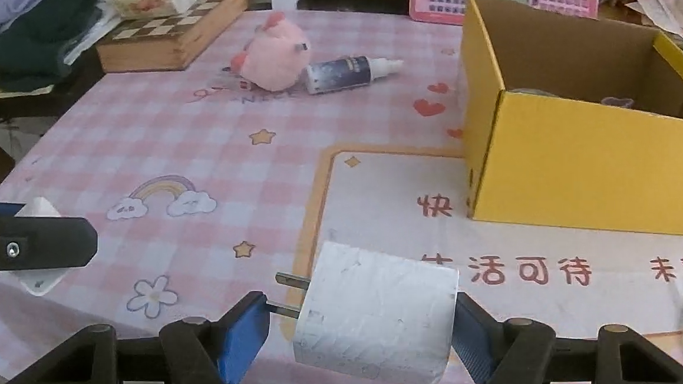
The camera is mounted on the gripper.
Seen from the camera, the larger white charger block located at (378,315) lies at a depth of 13 cm.
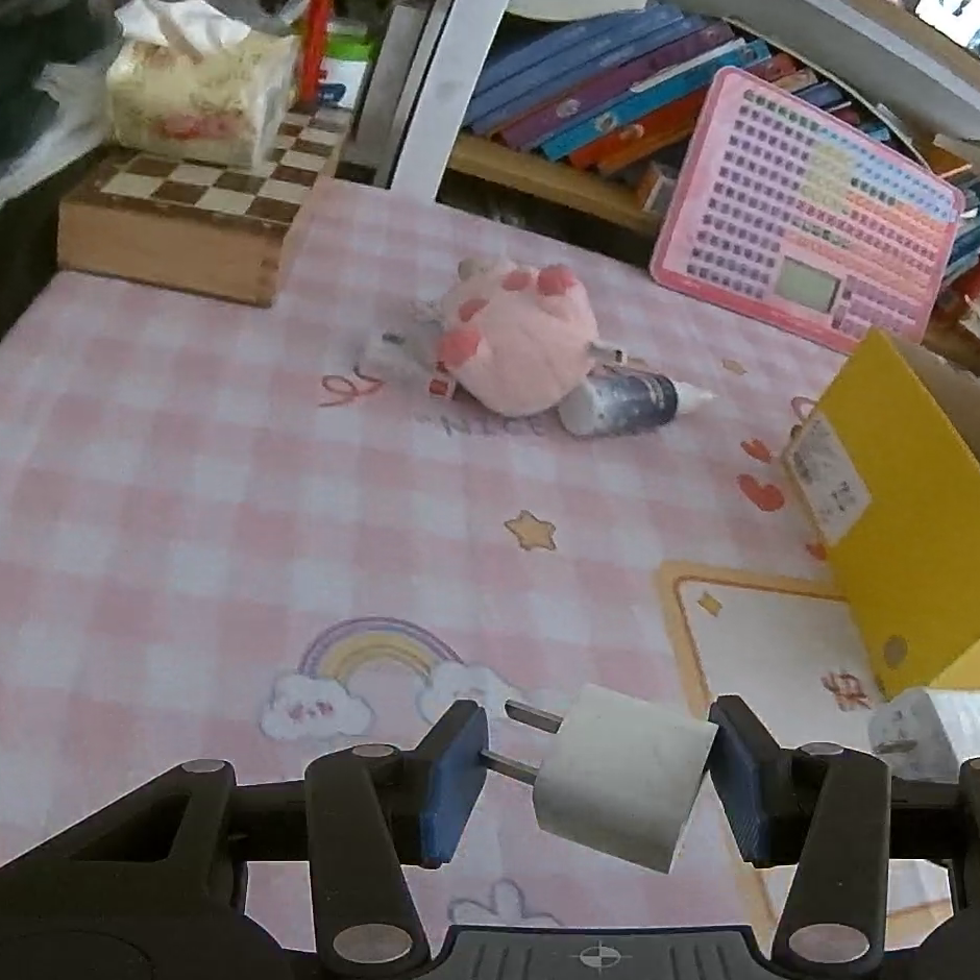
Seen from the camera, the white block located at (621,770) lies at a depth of 13 cm.
